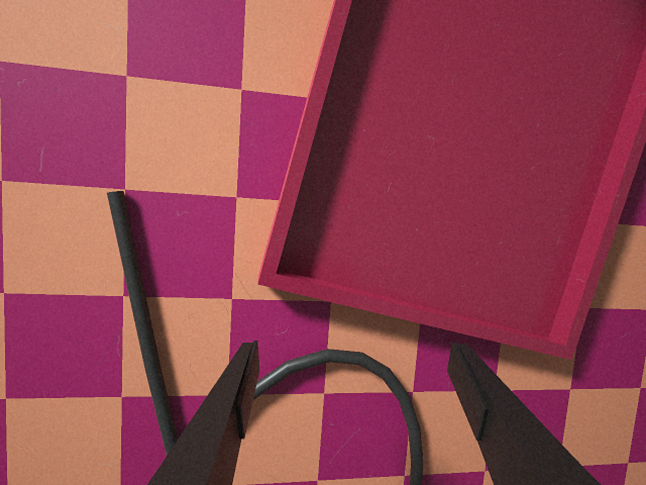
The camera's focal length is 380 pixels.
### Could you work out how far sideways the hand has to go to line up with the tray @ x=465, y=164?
Just about 6.2 centimeters to the right.

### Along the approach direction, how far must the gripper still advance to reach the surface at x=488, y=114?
Something like 10.2 centimeters.

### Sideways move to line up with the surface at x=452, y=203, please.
My estimate is 5.5 centimeters to the right.

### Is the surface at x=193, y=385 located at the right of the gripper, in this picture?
No

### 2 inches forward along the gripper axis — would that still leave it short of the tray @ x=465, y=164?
Yes

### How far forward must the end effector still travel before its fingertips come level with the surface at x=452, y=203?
About 8.7 centimeters.

